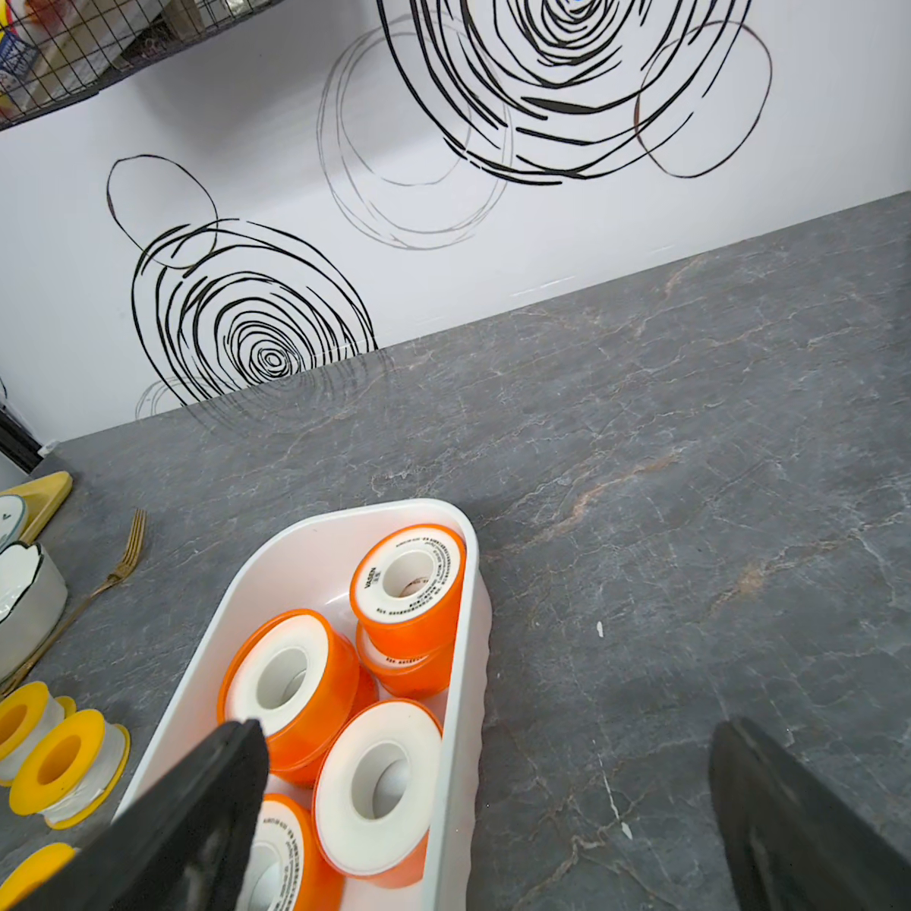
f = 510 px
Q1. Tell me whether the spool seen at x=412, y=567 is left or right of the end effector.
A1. Left

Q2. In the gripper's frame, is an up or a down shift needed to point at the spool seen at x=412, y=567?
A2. Down

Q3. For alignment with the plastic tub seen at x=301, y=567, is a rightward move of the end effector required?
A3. No

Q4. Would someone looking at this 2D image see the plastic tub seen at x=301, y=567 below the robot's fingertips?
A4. No

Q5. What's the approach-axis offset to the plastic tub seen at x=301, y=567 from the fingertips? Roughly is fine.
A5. Approximately 8 in

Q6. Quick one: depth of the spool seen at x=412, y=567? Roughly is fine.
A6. Approximately 12 in

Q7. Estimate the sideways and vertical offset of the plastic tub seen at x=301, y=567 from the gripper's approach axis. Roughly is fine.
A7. Left by 5 in, down by 5 in

